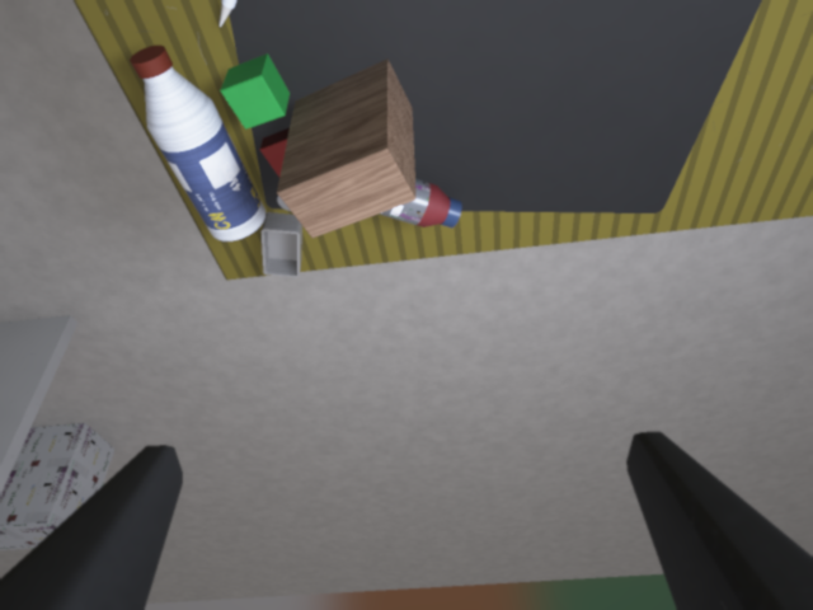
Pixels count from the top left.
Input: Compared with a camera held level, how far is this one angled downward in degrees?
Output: 41°
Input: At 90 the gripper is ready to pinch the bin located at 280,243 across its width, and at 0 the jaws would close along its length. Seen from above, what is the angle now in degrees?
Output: 81°
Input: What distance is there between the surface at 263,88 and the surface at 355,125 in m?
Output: 0.091 m
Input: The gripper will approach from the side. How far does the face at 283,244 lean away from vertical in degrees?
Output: 90°
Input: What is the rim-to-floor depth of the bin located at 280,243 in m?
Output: 0.025 m
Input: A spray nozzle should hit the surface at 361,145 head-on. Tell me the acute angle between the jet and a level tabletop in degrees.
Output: 0°
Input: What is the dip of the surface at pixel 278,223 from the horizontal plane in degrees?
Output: 90°
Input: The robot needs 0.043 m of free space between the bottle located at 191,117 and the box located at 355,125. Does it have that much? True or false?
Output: True
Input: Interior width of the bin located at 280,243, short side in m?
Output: 0.036 m
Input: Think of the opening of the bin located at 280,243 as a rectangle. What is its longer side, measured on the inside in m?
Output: 0.067 m
